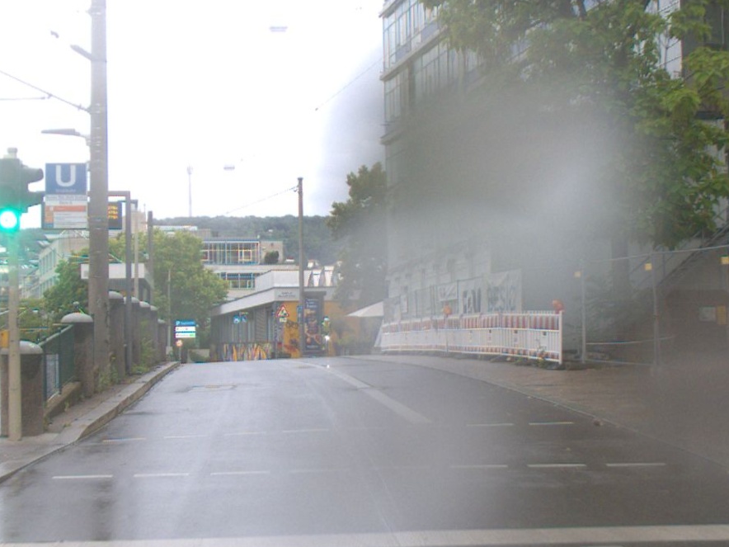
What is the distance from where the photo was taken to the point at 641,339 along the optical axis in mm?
27313

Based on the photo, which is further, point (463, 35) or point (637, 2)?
point (637, 2)

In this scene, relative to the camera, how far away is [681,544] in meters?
8.03

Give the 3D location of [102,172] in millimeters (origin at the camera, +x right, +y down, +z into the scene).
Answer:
(-4566, -1675, 23144)

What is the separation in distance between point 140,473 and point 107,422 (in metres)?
6.03

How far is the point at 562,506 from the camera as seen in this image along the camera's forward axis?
31.3ft

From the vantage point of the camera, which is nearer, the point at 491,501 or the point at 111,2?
the point at 491,501

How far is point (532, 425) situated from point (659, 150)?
527 inches

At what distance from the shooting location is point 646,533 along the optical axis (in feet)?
27.7

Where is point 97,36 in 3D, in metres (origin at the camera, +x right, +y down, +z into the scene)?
(-4.68, -3.96, 23.31)

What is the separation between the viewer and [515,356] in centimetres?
2994

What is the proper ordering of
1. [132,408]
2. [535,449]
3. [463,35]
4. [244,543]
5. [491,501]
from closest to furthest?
[244,543] < [491,501] < [535,449] < [132,408] < [463,35]

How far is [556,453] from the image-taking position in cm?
1245

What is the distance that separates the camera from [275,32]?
41.0 meters

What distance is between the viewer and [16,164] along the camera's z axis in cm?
1507

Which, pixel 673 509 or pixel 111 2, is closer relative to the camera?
pixel 673 509

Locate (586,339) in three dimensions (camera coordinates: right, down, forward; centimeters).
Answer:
(474, 134, 2847)

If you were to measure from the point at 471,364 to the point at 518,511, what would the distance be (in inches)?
783

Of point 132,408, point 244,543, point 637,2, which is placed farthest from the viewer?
point 637,2

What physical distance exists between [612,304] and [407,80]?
39.8 metres

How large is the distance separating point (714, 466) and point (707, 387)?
787cm

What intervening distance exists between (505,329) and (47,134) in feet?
38.8

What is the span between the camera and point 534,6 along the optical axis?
28223 mm
